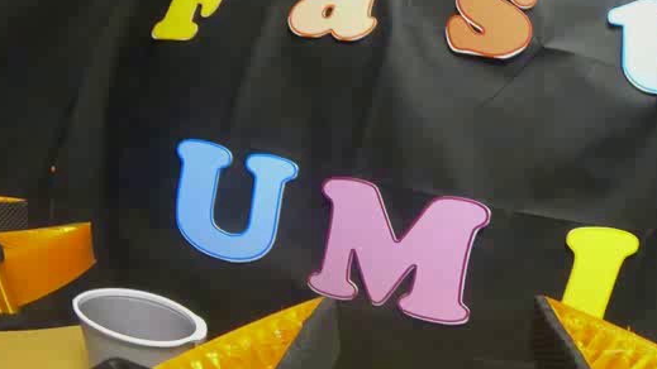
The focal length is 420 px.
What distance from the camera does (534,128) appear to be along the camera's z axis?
2.438ft

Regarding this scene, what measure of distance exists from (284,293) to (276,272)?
2.30 inches

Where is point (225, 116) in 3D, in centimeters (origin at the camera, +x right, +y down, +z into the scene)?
(-26.5, -18.2, 99.1)

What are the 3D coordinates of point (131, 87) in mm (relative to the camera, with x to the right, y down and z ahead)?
(-621, -296, 1103)

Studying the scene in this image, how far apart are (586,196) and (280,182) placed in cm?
66.6

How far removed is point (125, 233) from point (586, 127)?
1195mm

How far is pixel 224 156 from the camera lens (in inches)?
38.41

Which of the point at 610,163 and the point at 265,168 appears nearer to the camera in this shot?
the point at 610,163

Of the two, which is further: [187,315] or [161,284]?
[161,284]

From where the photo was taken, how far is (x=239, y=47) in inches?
39.96

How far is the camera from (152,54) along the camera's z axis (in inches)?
43.58

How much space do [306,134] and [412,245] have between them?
0.368 metres

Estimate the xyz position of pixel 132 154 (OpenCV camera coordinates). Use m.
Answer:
(-0.568, -0.072, 1.062)

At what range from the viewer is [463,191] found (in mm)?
779

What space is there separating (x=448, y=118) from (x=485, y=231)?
28.0 centimetres

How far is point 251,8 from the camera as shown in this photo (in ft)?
3.378

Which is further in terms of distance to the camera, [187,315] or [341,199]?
[341,199]

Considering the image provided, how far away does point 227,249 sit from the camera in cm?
94.6

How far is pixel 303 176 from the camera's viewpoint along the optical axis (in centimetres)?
91.6

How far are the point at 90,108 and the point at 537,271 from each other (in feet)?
4.226

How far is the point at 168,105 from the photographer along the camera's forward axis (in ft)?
3.444
